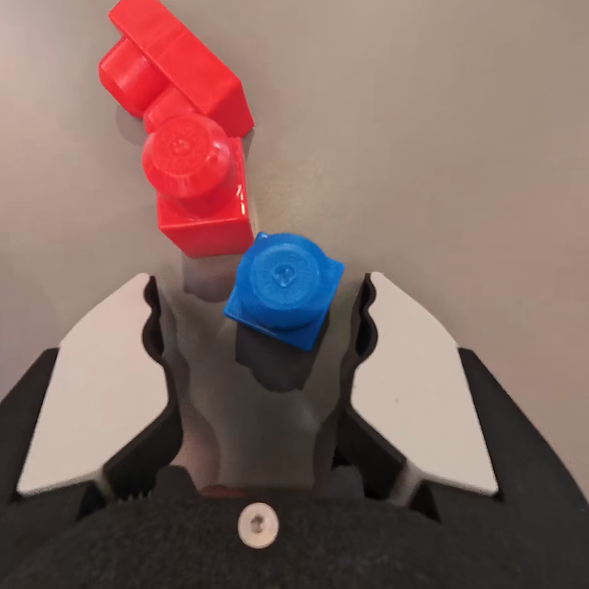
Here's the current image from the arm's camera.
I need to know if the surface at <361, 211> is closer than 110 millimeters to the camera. no
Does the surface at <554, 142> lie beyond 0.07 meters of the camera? yes
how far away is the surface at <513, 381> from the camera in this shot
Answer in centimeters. 14.3
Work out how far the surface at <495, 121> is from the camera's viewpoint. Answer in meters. 0.160
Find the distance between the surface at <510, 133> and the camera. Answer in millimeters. 160
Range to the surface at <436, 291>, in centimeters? 14.8
